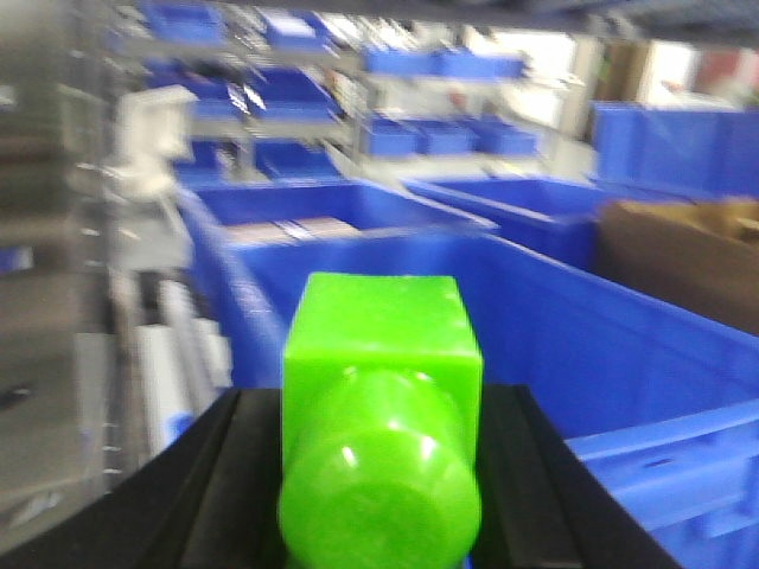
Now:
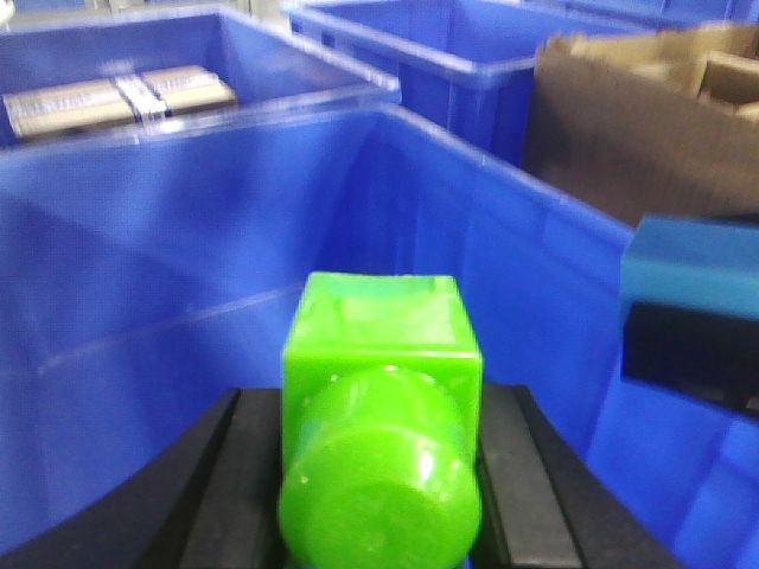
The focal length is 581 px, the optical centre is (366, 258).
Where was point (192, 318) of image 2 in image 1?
hidden
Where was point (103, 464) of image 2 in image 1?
hidden
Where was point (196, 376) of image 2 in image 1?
hidden
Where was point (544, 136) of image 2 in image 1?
[605, 269]
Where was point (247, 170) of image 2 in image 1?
[388, 265]
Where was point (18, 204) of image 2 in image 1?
[254, 268]
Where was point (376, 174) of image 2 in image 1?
[475, 280]
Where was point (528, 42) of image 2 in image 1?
[596, 212]
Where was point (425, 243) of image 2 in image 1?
[510, 326]
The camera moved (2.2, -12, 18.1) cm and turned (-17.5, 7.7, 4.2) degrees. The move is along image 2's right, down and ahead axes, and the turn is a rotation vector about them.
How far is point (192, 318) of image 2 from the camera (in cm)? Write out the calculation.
Same point in image 1: hidden, so can't triangulate
Depth by eye ≈ 47.9 cm
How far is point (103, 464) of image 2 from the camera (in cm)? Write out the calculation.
Same point in image 1: hidden, so can't triangulate
Depth by eye ≈ 37.3 cm
